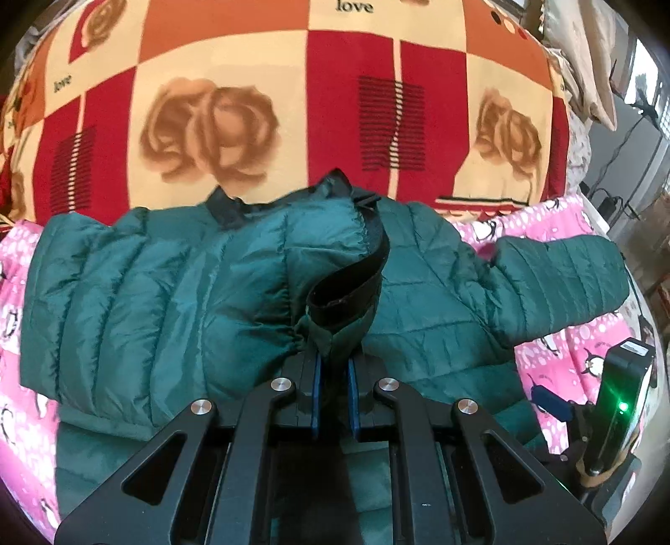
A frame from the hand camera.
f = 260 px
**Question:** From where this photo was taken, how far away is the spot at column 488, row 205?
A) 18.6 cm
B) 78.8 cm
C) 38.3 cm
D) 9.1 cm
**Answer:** C) 38.3 cm

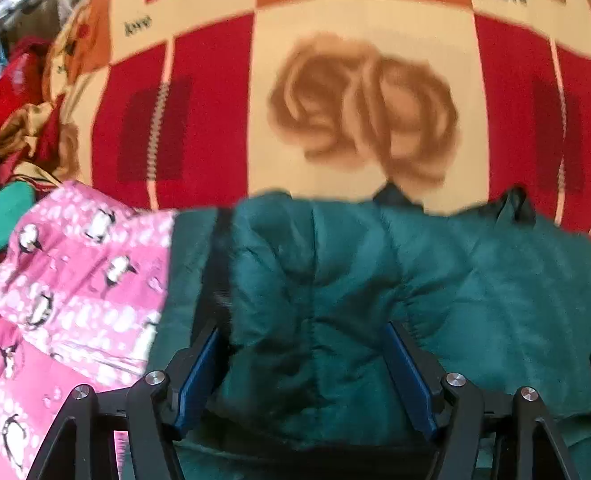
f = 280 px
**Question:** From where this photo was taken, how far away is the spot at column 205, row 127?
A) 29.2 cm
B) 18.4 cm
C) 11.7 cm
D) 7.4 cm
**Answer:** A) 29.2 cm

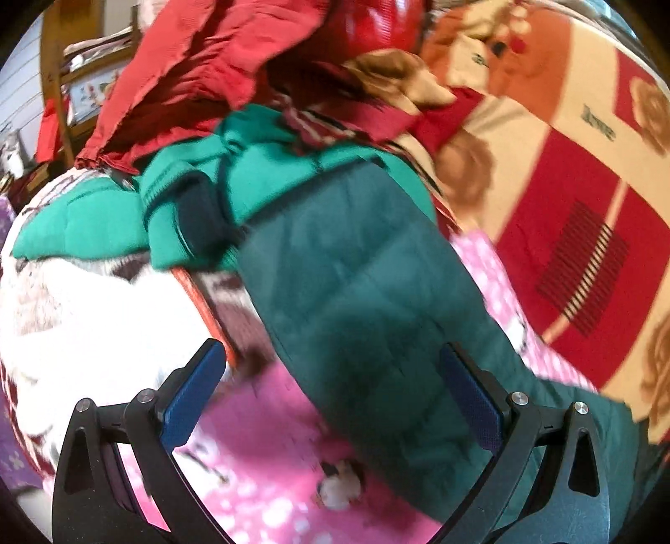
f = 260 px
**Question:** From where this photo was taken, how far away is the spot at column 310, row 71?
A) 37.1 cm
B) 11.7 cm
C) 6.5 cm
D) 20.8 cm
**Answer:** D) 20.8 cm

